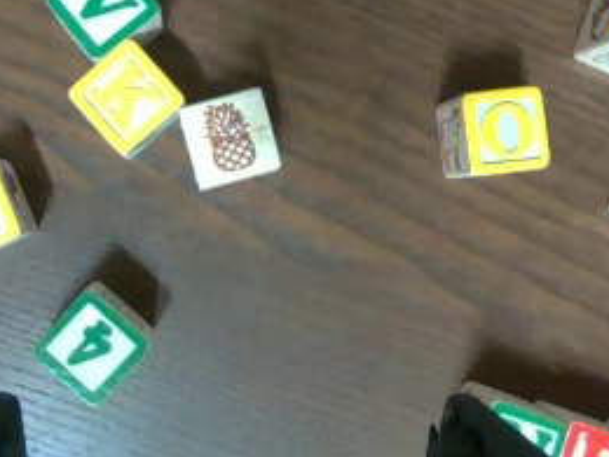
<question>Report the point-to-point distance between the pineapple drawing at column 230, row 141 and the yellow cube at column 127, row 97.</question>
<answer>The distance is about 39 mm.</answer>
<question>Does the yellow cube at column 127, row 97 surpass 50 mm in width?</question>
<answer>no</answer>
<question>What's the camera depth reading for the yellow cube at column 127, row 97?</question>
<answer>267 mm, roughly.</answer>
